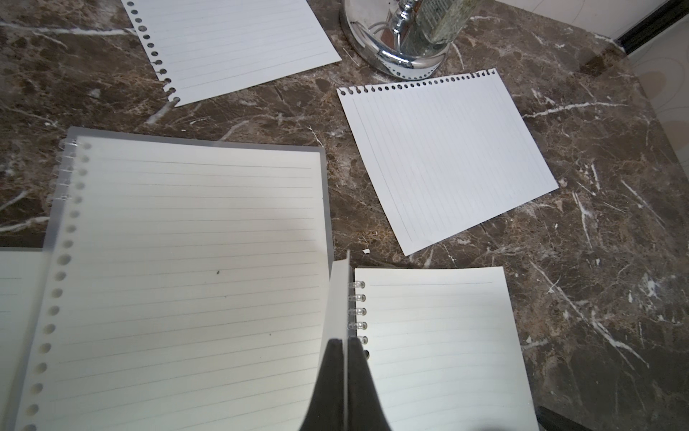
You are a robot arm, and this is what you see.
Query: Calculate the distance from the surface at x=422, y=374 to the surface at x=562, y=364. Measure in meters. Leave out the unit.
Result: 0.160
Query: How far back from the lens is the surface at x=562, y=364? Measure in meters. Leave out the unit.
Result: 0.238
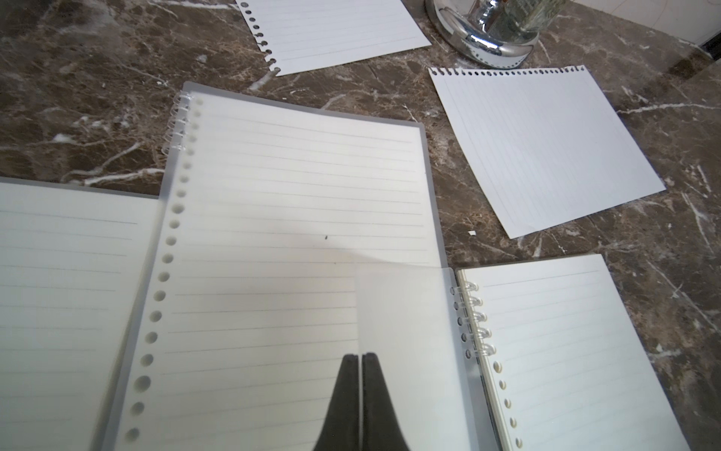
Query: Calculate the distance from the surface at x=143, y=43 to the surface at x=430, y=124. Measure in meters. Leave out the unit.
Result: 0.240
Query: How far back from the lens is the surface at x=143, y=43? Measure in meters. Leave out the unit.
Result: 0.194
